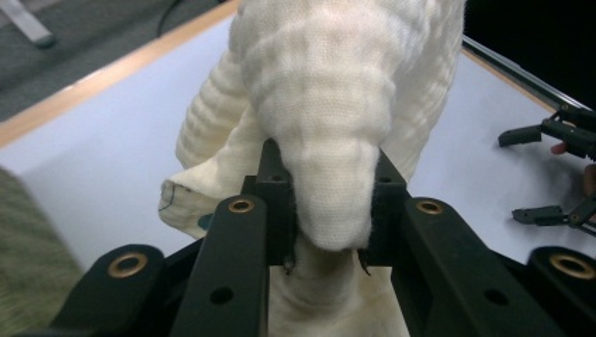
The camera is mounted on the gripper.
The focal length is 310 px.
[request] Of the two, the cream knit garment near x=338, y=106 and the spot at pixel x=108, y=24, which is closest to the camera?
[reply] the cream knit garment near x=338, y=106
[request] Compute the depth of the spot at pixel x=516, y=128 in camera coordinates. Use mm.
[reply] Estimated at 382 millimeters.
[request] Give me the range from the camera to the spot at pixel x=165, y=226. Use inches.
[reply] That's 10.9 inches.
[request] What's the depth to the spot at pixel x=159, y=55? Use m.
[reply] Roughly 0.362 meters from the viewpoint.
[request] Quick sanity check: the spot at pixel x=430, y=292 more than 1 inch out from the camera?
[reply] Yes
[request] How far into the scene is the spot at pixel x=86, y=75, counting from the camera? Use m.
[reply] Somewhere near 1.099 meters.
